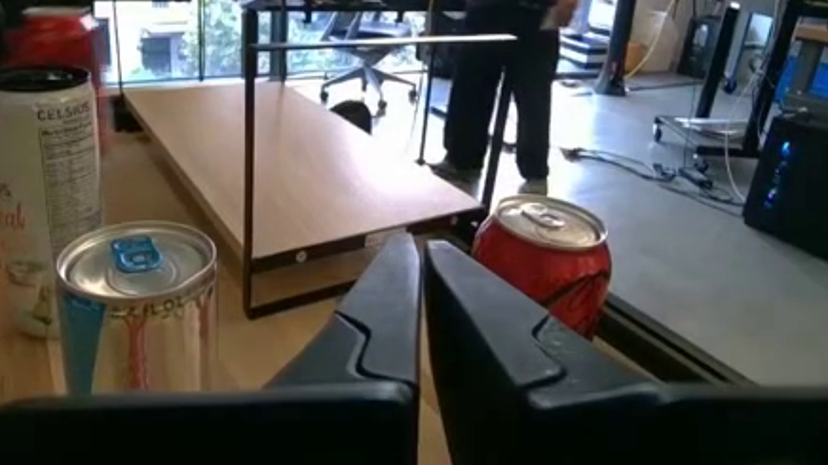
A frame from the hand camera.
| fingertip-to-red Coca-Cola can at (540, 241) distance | 36 centimetres. |
